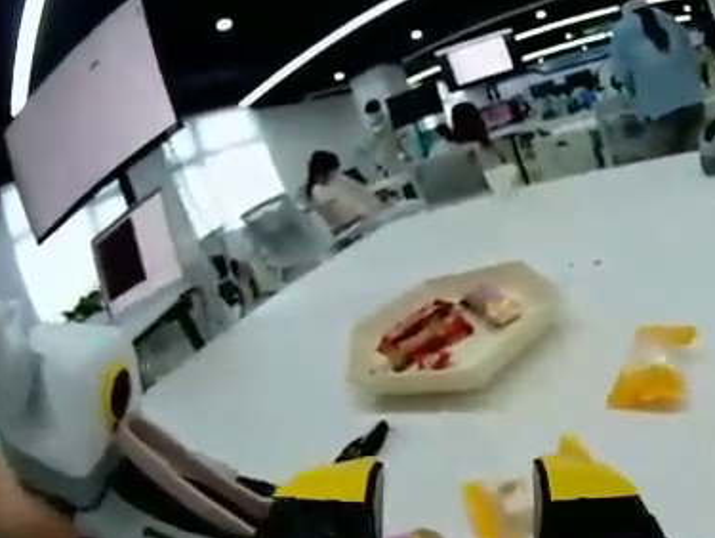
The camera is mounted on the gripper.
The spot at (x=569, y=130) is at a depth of 89.0 inches.
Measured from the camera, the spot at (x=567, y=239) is 19.5 inches away.
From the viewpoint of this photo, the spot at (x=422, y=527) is 7.5 inches away.
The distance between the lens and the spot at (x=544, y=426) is 8.6 inches.
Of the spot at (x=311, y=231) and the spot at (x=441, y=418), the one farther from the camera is the spot at (x=311, y=231).
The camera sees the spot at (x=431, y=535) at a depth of 6.9 inches.
